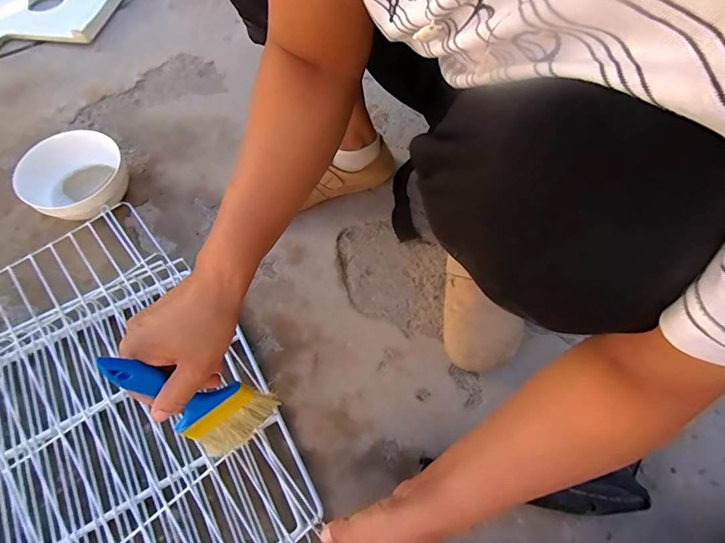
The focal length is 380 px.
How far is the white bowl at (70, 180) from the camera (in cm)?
57.5
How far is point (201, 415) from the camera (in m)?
0.32
